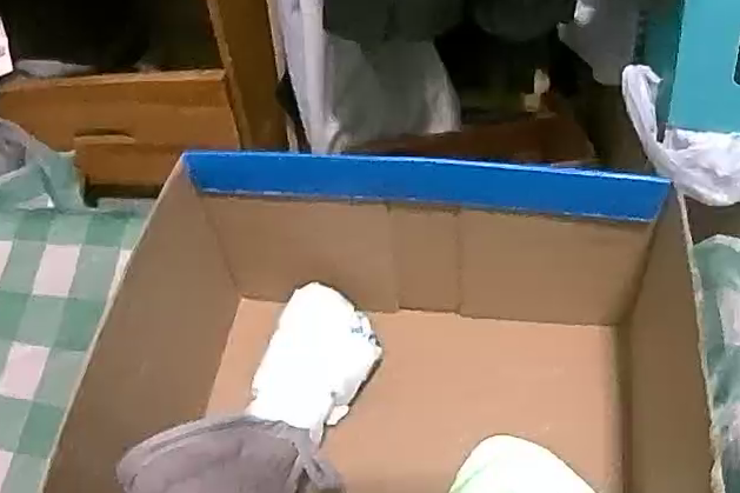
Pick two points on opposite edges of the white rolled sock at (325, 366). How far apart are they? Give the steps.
Real size ≈ 5.2 cm
Endpoints: (268, 342), (366, 383)
Size in pixels = √((366 − 268)² + (383 − 342)²) = 106 px
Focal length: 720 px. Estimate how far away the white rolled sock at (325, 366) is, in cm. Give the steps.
Depth = focal length × real size ÷ size in pixels = 720 × 5.2 ÷ 106 = 35.3 cm
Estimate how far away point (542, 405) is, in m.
0.36
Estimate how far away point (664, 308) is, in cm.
29.7
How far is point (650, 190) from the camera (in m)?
0.29
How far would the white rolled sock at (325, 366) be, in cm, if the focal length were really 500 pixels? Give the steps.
Depth = focal length × real size ÷ size in pixels = 500 × 5.2 ÷ 106 = 24.5 cm
